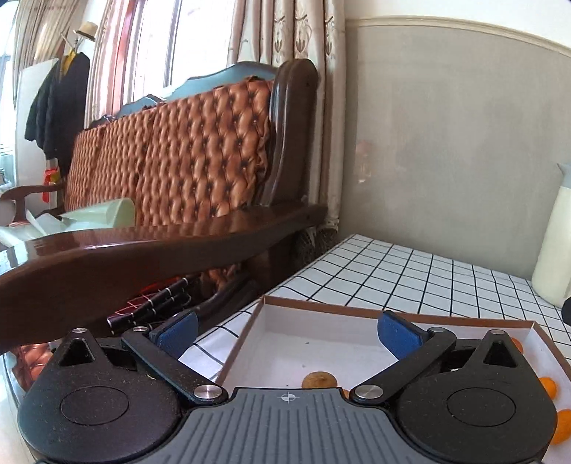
How much depth separates pixel (216,235) from pixel (250,157) (centimeters)? Format: JSON -> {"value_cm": 19.0}
Pixel (382,102) closer than 29 centimeters to the lens? Format: JSON -> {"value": false}
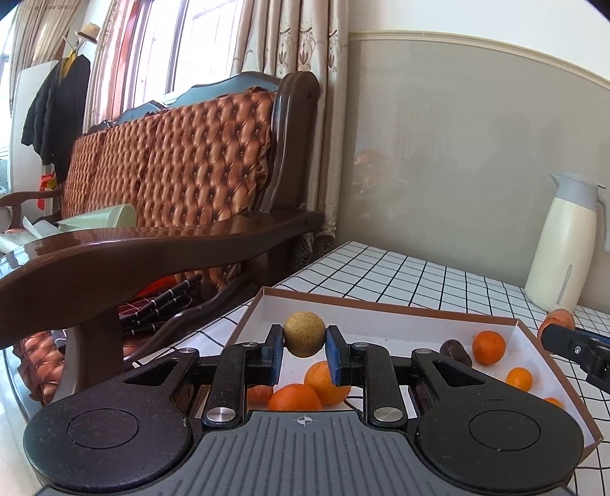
How much depth separates pixel (368,359) from pixel (106,167) (centimeters)? Format: JSON -> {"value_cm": 82.5}
Pixel (286,314) closer than 40 centimeters to the lens? Format: JSON -> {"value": true}
